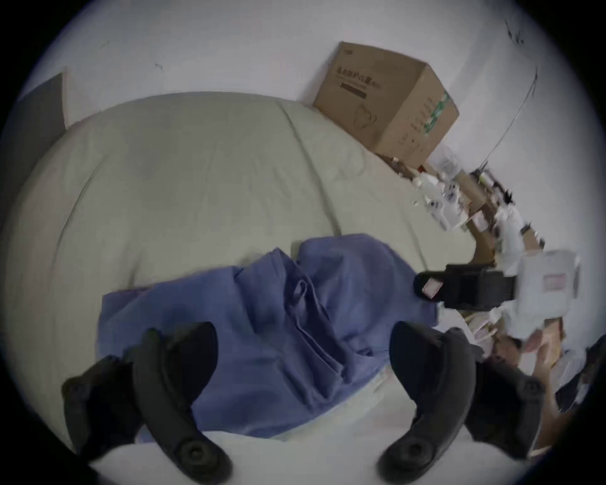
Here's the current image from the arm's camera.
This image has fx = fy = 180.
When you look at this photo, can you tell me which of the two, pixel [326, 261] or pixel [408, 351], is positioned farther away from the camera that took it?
Pixel [326, 261].

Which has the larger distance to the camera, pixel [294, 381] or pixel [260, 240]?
Pixel [260, 240].

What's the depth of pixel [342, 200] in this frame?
13.8 inches.

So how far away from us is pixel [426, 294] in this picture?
7.1 inches.

